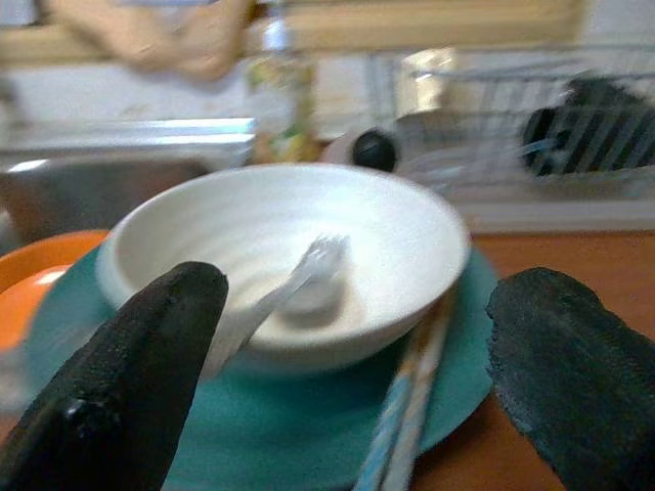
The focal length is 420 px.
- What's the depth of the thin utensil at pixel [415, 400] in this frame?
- Looks like 14.8 cm.
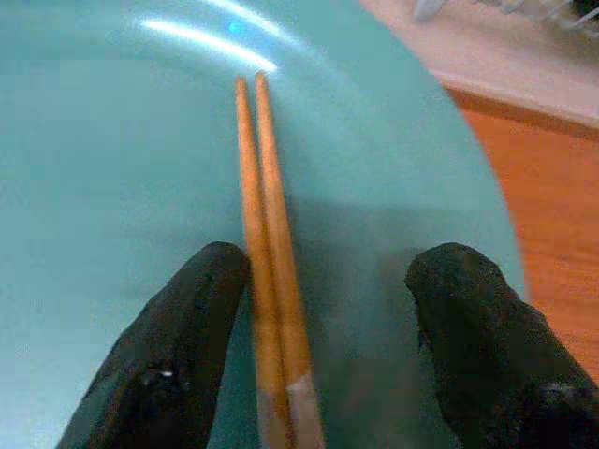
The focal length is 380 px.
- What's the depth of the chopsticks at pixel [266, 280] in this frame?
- Looks like 10.1 cm.
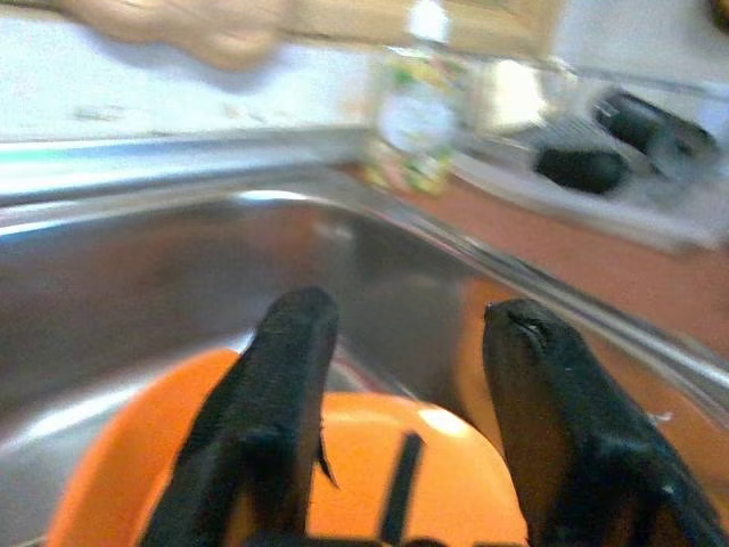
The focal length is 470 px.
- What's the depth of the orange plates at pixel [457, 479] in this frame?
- Looks like 31.0 cm.
